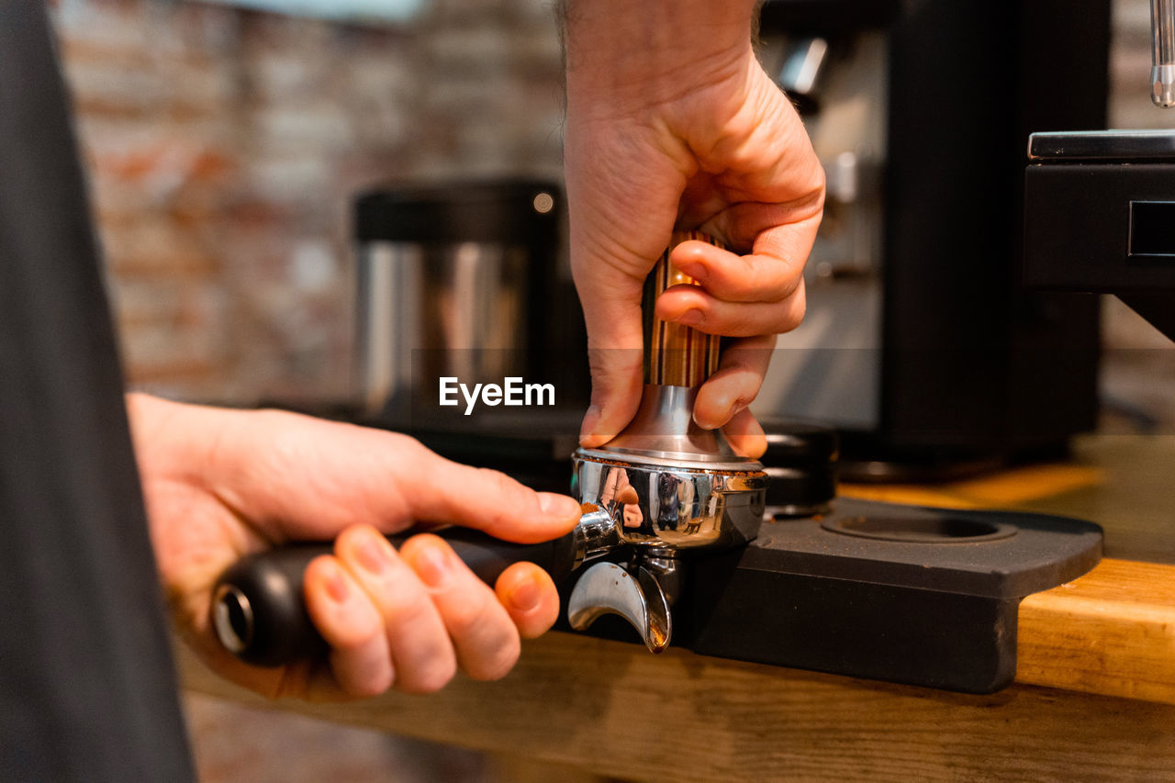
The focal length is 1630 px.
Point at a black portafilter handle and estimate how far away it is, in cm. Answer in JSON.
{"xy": [282, 608], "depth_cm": 50.2}
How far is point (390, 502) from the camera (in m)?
0.590
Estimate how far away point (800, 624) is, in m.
0.664
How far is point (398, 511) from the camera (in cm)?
59.1
